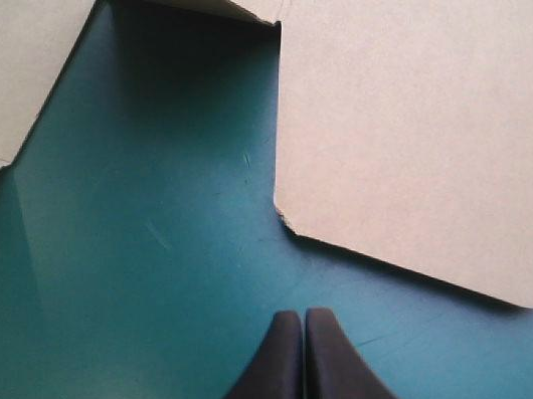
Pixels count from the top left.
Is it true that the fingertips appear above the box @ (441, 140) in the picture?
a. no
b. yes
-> a. no
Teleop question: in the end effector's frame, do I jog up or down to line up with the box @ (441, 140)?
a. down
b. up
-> b. up
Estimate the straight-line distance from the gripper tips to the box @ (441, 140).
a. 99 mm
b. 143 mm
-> b. 143 mm
